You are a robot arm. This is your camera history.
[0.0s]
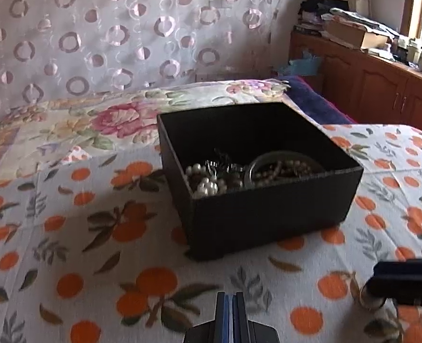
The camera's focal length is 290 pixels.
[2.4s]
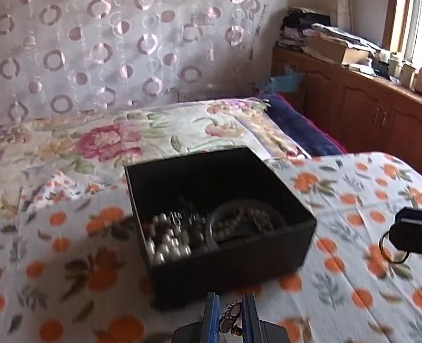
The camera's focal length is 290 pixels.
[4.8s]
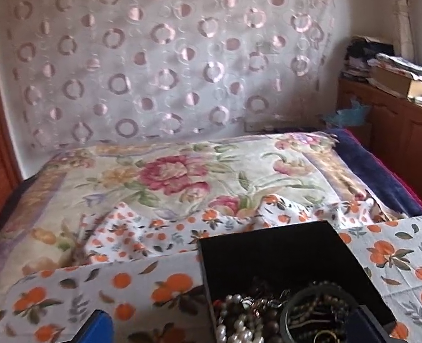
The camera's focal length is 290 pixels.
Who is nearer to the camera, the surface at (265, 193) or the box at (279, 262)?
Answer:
the box at (279, 262)
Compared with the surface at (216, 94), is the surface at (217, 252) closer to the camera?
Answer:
yes
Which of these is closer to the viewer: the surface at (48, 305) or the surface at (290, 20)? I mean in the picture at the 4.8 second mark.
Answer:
the surface at (48, 305)
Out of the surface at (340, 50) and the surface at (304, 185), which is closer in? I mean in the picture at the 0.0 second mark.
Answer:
the surface at (304, 185)
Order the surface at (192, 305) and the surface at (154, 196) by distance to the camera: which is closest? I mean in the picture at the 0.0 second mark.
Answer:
the surface at (192, 305)
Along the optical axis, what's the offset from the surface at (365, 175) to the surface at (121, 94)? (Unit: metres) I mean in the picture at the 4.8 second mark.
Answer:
0.86 m
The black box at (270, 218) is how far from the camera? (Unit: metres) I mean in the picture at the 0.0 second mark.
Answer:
0.19 m
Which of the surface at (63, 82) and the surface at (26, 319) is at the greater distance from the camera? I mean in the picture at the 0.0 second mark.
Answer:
the surface at (63, 82)
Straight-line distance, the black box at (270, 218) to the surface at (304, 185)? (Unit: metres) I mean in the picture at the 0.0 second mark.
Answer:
0.03 m
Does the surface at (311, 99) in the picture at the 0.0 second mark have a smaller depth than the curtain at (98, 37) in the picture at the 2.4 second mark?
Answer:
yes
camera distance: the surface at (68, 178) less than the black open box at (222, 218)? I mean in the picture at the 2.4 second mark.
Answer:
no
